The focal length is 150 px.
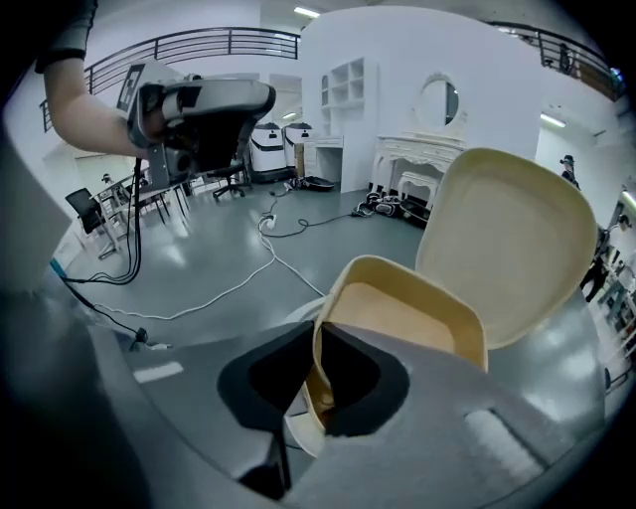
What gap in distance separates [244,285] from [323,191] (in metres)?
1.680

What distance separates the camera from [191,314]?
1.878ft

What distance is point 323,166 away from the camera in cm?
221.0

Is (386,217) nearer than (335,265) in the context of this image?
No

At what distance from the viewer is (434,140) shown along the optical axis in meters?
0.896

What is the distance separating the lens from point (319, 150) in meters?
2.028

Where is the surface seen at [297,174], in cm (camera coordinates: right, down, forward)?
(-37.1, -139.3, 263.0)

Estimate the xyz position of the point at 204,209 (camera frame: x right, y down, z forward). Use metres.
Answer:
(-1.543, -0.541, 1.730)

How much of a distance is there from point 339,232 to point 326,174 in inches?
62.95

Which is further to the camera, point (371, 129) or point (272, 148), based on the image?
point (272, 148)

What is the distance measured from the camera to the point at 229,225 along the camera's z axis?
51.19 inches

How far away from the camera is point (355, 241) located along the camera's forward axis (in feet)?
3.440

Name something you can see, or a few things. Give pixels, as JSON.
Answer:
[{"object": "raised lid", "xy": [517, 239]}, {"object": "container", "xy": [416, 318]}]

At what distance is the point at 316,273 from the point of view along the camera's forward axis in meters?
0.810

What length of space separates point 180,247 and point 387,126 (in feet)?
8.610

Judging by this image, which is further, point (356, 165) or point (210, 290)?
point (356, 165)

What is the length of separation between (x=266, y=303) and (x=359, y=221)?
1.004 m

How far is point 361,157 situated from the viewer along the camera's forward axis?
1806 millimetres
